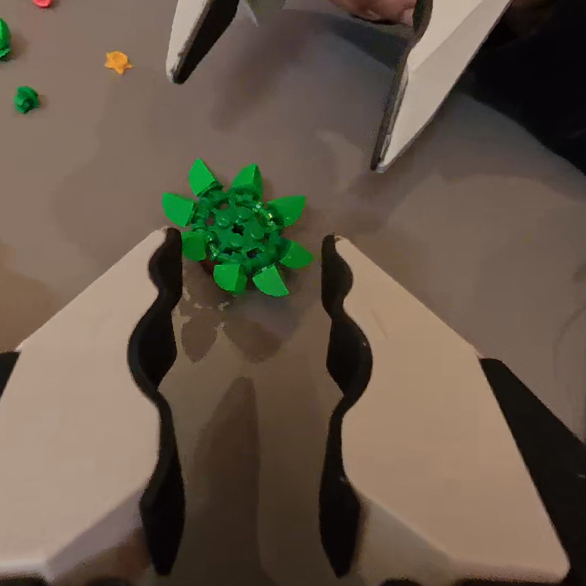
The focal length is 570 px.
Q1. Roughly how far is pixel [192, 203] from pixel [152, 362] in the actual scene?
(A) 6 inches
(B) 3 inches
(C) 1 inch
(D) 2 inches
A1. B

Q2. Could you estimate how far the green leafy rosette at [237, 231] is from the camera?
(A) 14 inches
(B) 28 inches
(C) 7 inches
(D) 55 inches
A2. C

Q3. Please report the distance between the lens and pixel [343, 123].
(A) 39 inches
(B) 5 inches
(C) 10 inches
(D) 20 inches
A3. C

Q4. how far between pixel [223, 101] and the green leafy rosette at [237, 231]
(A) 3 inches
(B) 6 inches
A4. A

